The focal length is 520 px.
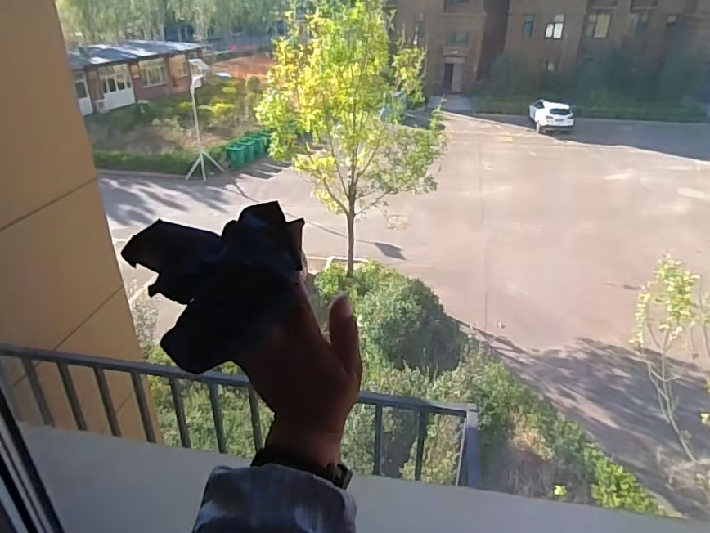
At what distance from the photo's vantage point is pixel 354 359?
39.9 centimetres

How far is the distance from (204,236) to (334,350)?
128 mm

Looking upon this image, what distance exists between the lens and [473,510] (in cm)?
88.2

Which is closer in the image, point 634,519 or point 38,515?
point 38,515

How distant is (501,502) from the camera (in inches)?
34.46

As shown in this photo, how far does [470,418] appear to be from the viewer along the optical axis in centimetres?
133.9

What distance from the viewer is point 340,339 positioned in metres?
0.39

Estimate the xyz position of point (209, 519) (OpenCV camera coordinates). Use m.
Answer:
(-0.101, 0.176, 0.358)

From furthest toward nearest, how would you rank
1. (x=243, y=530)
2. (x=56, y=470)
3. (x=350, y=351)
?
(x=56, y=470) > (x=350, y=351) > (x=243, y=530)

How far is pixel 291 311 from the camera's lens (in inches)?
14.59

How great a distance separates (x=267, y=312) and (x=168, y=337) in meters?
0.08

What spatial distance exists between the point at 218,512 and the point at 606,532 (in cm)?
71.1

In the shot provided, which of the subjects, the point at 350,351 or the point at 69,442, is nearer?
the point at 350,351

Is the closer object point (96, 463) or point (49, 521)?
point (49, 521)

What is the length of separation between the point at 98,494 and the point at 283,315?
709mm

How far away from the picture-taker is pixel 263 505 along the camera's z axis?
1.148 feet

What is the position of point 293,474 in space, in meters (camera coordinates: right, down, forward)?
(-0.043, 0.144, 0.356)

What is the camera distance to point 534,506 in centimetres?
85.8

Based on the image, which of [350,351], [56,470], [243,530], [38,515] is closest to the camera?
[243,530]

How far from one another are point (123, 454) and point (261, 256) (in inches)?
29.53

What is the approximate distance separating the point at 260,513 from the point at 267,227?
193mm

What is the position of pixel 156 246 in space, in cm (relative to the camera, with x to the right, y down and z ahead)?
(-14.8, -1.5, 38.5)

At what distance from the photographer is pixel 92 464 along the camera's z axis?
85.9cm
